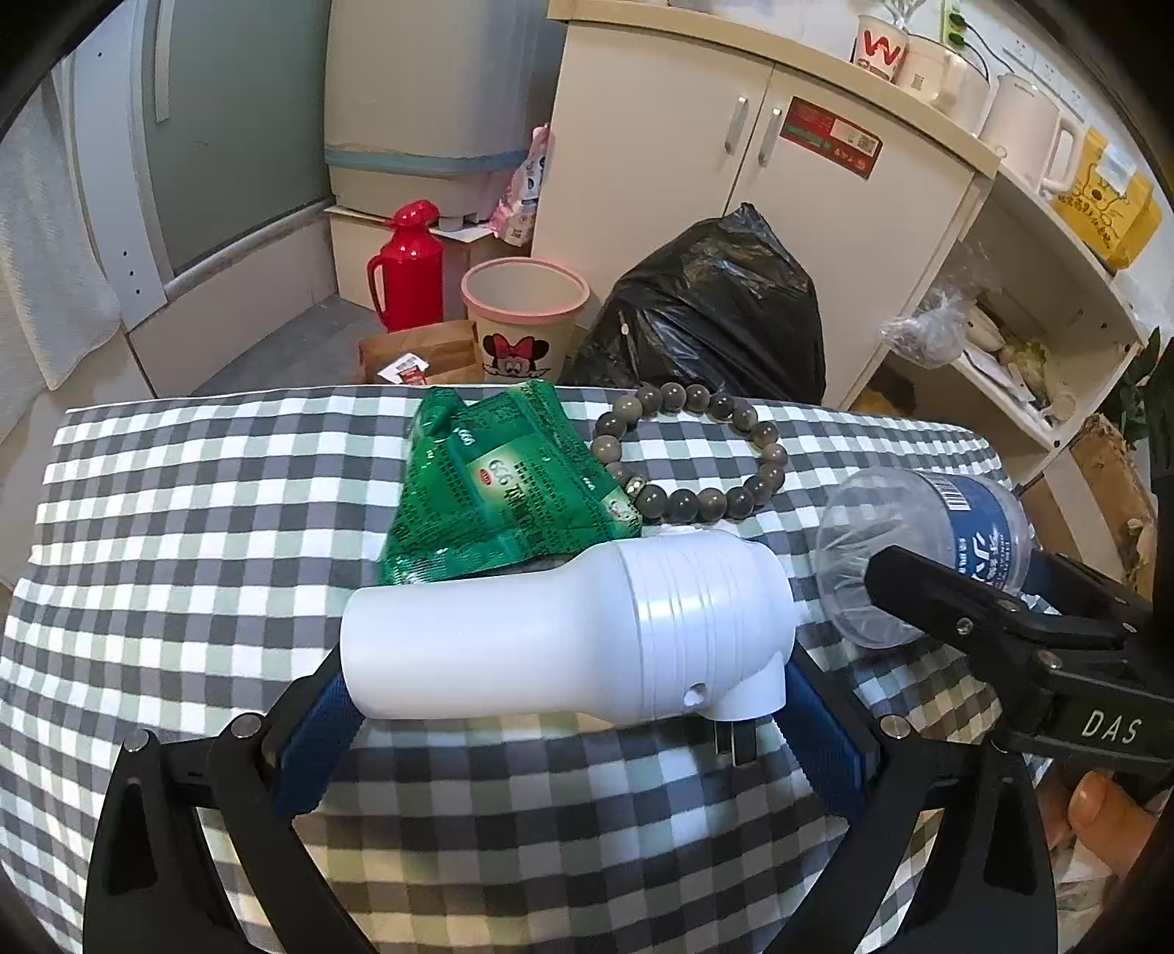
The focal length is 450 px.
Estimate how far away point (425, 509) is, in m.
0.12
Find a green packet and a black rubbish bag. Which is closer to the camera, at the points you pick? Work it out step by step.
Green packet: at (503, 485), depth ≈ 12.1 cm
Black rubbish bag: at (719, 310), depth ≈ 59.1 cm
Depths: 12.1 < 59.1
Closer to the camera: green packet
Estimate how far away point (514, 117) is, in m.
0.61
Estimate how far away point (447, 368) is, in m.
0.57
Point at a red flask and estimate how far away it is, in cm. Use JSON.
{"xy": [409, 260], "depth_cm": 67.6}
